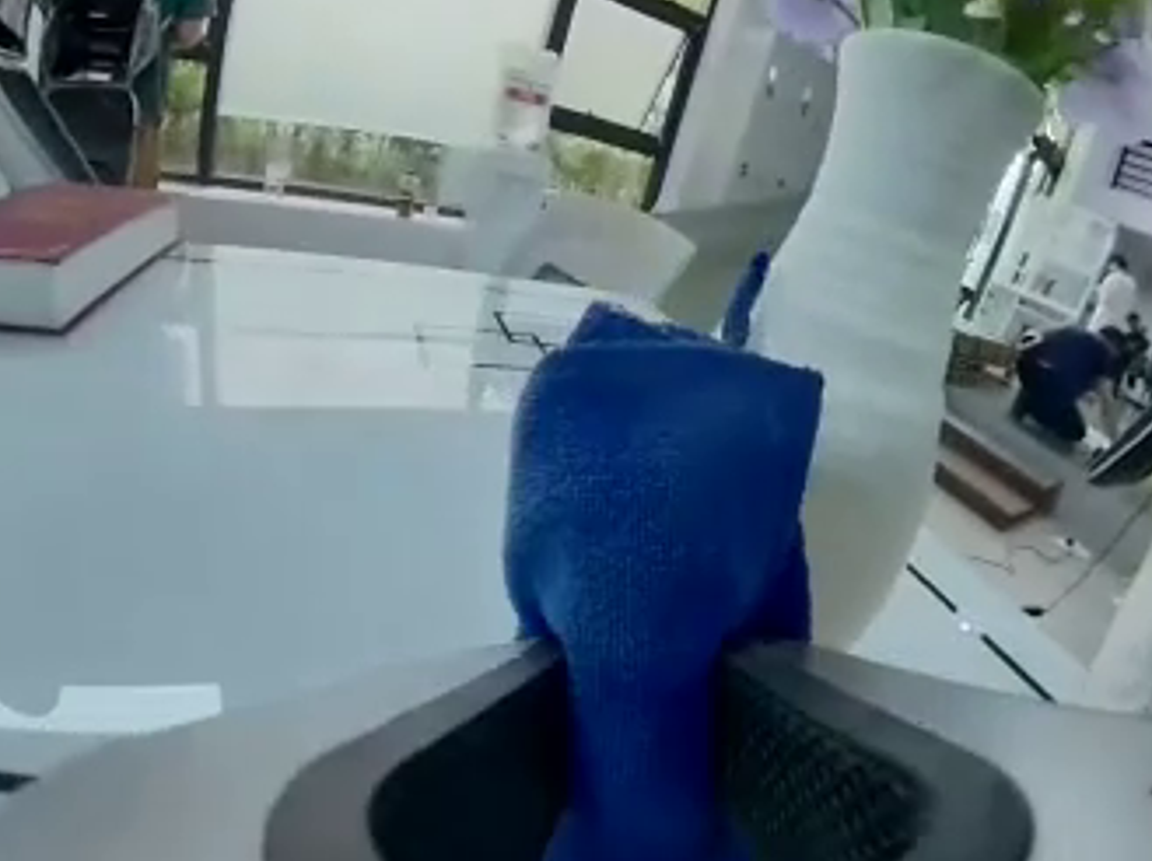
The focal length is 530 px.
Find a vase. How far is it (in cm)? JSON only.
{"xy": [929, 117], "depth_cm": 11.1}
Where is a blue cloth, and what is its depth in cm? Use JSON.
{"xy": [663, 446], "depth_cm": 9.8}
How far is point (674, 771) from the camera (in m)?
0.086
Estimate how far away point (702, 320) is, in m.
2.685
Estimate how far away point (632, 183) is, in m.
3.369
